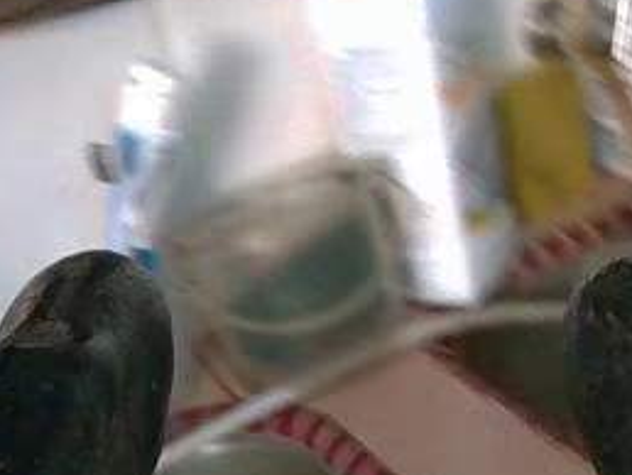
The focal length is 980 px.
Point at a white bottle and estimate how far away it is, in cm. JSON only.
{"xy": [395, 23], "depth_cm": 49.9}
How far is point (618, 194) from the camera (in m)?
0.646
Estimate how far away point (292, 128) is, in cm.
58.8
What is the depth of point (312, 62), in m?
0.582
